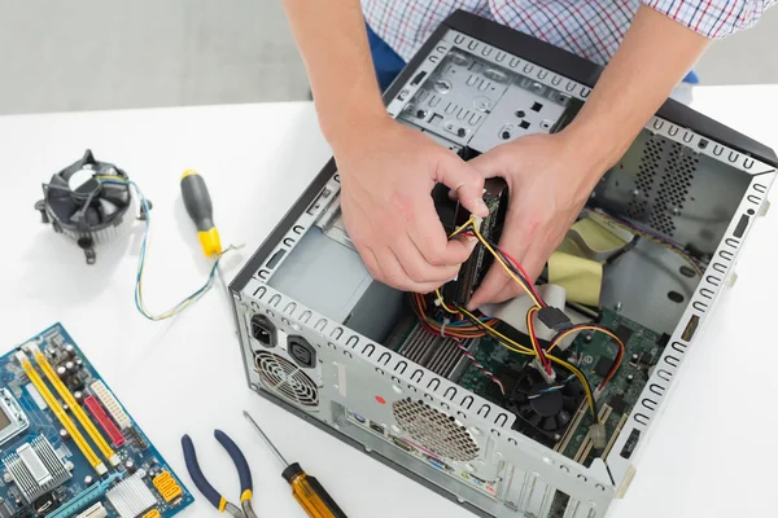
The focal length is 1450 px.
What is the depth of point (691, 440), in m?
1.419
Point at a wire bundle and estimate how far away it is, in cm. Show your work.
Pixel: (489, 324)
Opposite edges: (411, 295), (608, 381)
Size in pixels = sqrt((608 - 411)**2 + (381 - 295)**2) = 215 px
Actual size ~ 20.4 cm
Distance = focal length * actual size / size in pixels = 1450 * 20.4 / 215 = 137.6 cm
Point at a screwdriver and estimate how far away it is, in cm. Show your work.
Pixel: (202, 216)
Opposite edges: (187, 170), (230, 301)
Size in pixels = sqrt((230 - 187)**2 + (301 - 170)**2) = 138 px
Actual size ~ 14.6 cm
Distance = focal length * actual size / size in pixels = 1450 * 14.6 / 138 = 153.4 cm
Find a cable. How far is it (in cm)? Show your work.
Pixel: (144, 254)
Opposite edges: (117, 176), (184, 308)
Size in pixels = sqrt((184 - 117)**2 + (308 - 176)**2) = 148 px
Actual size ~ 15.3 cm
Distance = focal length * actual size / size in pixels = 1450 * 15.3 / 148 = 149.9 cm
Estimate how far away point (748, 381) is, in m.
1.453
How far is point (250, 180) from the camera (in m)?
1.582
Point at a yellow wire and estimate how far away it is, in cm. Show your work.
Pixel: (554, 359)
Opposite edges: (460, 308), (593, 395)
Size in pixels = sqrt((593 - 460)**2 + (395 - 308)**2) = 159 px
Actual size ~ 14.9 cm
Distance = focal length * actual size / size in pixels = 1450 * 14.9 / 159 = 135.9 cm
